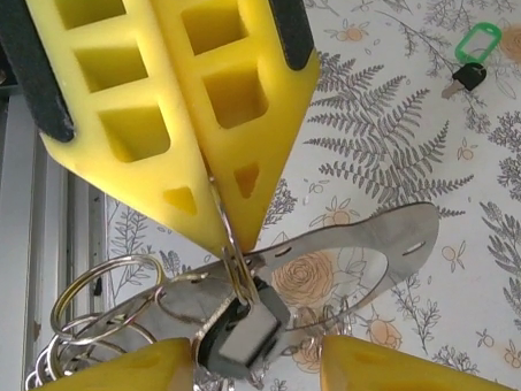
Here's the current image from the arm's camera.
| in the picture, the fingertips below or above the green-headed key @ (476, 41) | below |
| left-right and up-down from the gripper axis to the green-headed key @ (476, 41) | right 0.17m, up 0.03m |
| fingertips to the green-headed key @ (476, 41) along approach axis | 0.28m |
